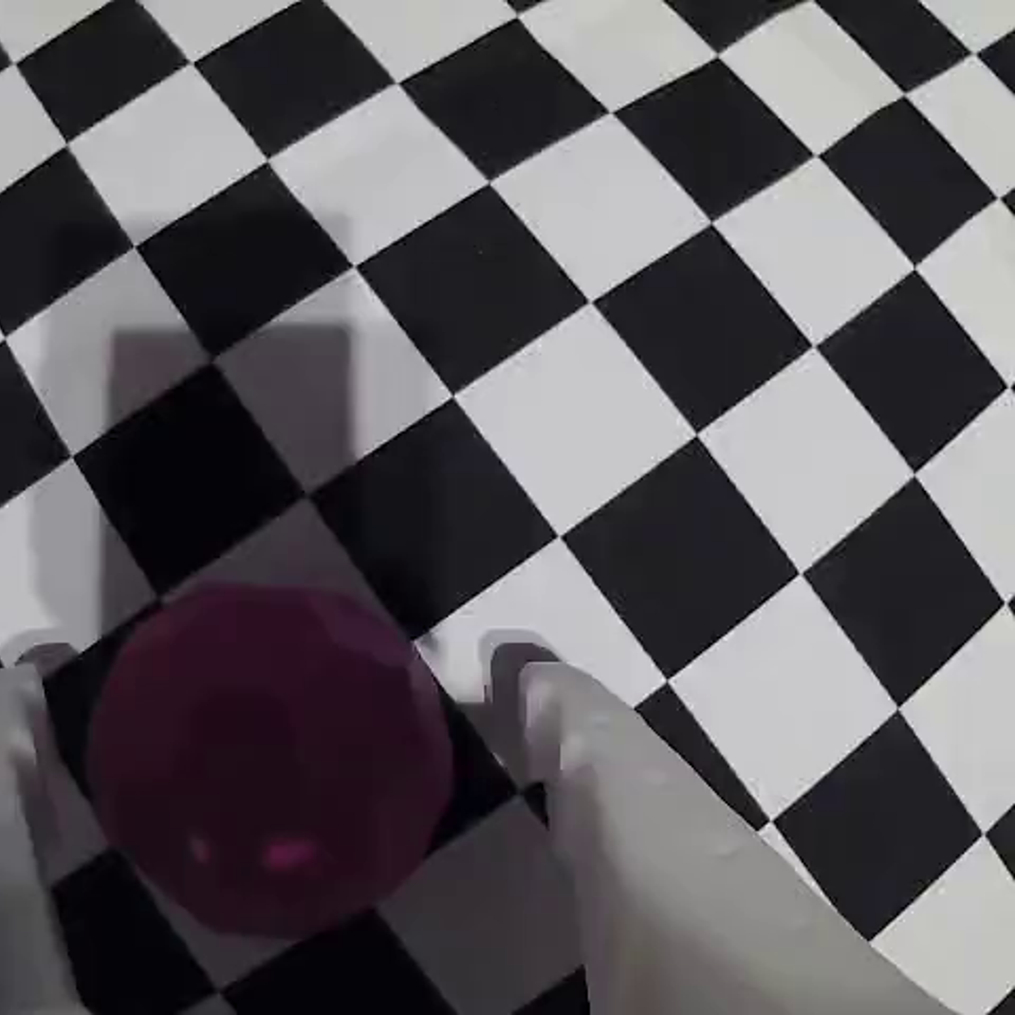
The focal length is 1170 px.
the pink ball how wide approx. 32 mm
Compute the depth of the pink ball in camera coordinates. approx. 94 mm
For the log: distance between the checkered mat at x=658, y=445 and the pink ball at x=271, y=764? approx. 62 mm
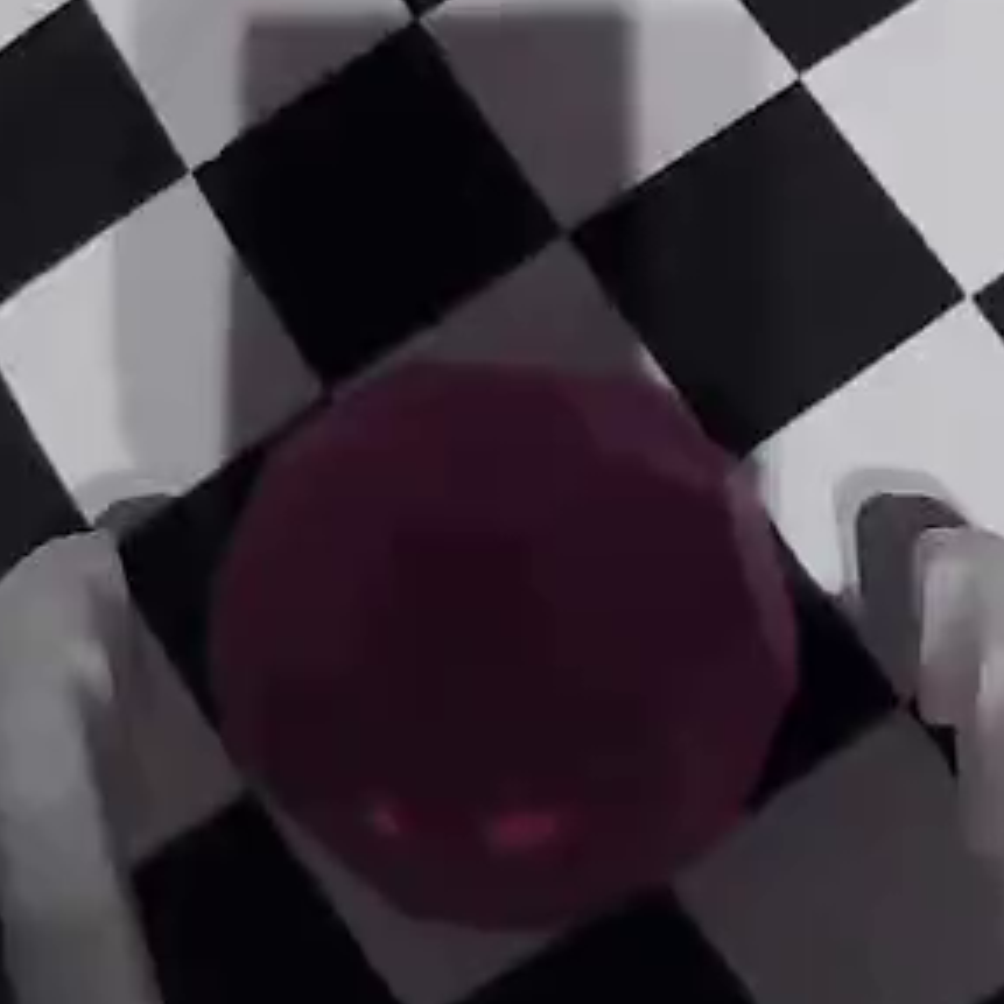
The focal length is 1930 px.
Compute the depth of the pink ball in camera coordinates. approx. 99 mm
